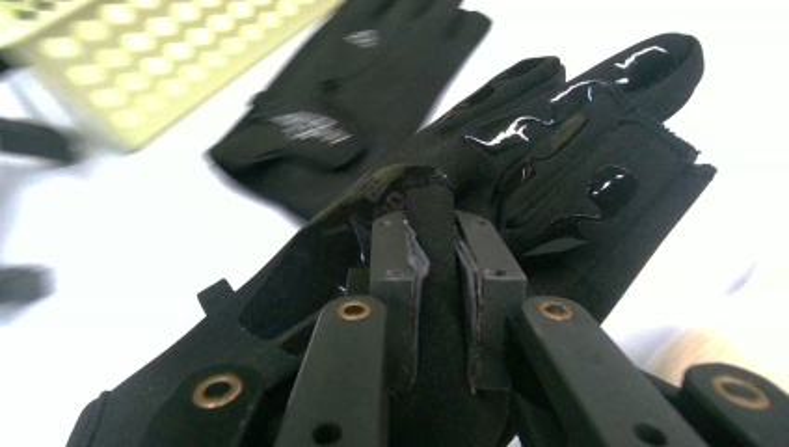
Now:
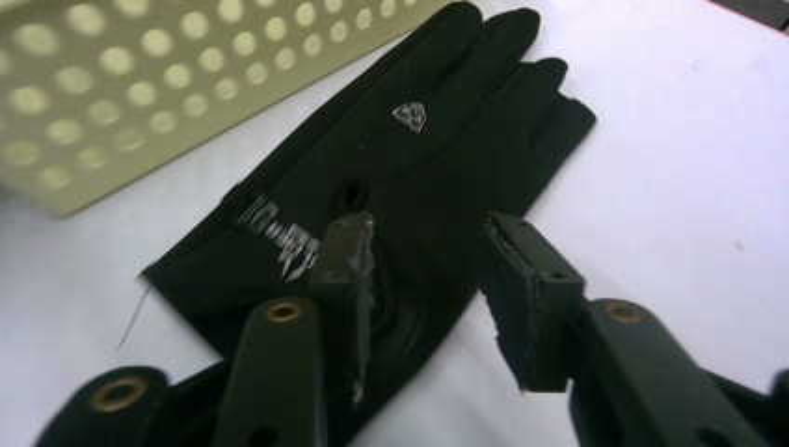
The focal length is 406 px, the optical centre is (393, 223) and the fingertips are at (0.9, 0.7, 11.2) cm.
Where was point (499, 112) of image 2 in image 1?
[420, 27]
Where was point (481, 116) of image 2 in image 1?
[408, 31]
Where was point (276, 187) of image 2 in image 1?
[286, 91]
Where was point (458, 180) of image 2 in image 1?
[397, 73]
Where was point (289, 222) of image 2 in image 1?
[297, 109]
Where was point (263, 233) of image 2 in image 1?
[279, 119]
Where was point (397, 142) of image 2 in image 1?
[355, 54]
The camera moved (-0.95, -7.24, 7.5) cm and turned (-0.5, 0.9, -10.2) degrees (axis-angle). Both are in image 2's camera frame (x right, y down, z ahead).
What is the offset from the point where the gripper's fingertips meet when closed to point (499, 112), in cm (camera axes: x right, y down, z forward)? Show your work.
Match in image 1: (420, 27)
Lens distortion: small
Without the rotation = (420, 27) rotated by (0.5, -0.9, 10.2) degrees = (448, 30)
Disparity in y = 30 - 112 = -82 px
Pixels from centre = 30 - 223 = -193 px
Depth = (focal length × move down - pixels from centre × move ahead) / disparity = (406 × (-7.24) - (-193) × 7.5) / (-82) = (-2939.44 - (-1447.5)) / (-82) = -1491.94 / (-82) = 18.2 cm
Right of the camera = (x - centre x) × depth / focal length = (499 - 393) × 18.2 / 406 = 4.8 cm
Down from the camera = (y - centre y) × depth / focal length = (112 - 223) × 18.2 / 406 = -5.0 cm
From the fingertips = (right, down, depth) - fingertips = (4.8, -5.0, 18.2) - (0.9, 0.7, 11.2) = (3.9, -5.7, 7.0) cm
If I closed now, would that point be between the fingertips? no
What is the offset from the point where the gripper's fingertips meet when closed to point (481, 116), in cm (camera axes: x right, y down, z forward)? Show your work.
Match in image 1: (408, 31)
Lens distortion: small
Without the rotation = (408, 31) rotated by (0.5, -0.9, 10.2) degrees = (436, 32)
Disparity in y = 32 - 116 = -84 px
Pixels from centre = 32 - 223 = -191 px
Depth = (focal length × move down - pixels from centre × move ahead) / disparity = (406 × (-7.24) - (-191) × 7.5) / (-84) = (-2939.44 - (-1432.5)) / (-84) = -1506.94 / (-84) = 17.9 cm
Right of the camera = (x - centre x) × depth / focal length = (481 - 393) × 17.9 / 406 = 3.9 cm
Down from the camera = (y - centre y) × depth / focal length = (116 - 223) × 17.9 / 406 = -4.7 cm
From the fingertips = (right, down, depth) - fingertips = (3.9, -4.7, 17.9) - (0.9, 0.7, 11.2) = (3.0, -5.4, 6.7) cm
If I closed now, would that point be between the fingertips? no
